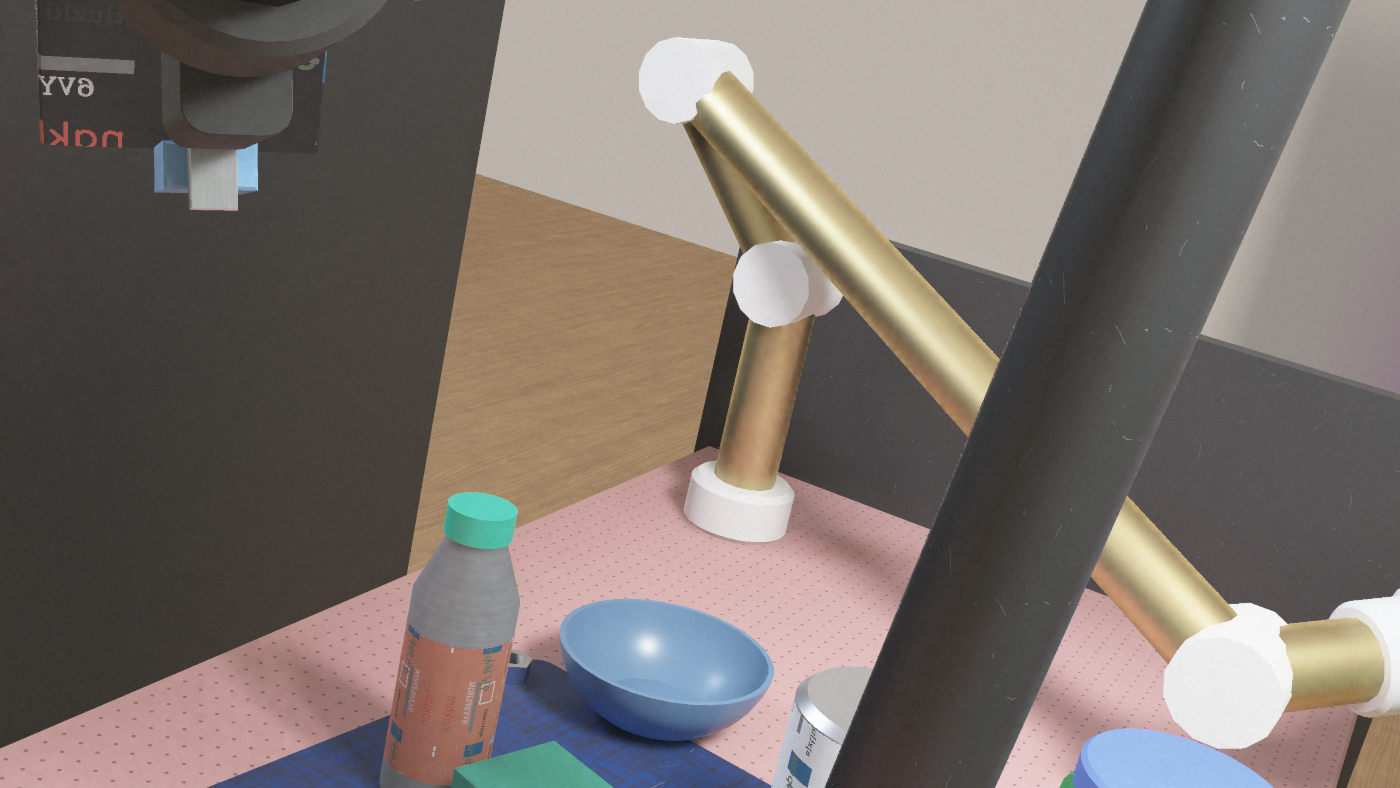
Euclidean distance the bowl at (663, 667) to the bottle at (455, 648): 0.21 metres
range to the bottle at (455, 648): 0.68 metres
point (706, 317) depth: 4.67 metres
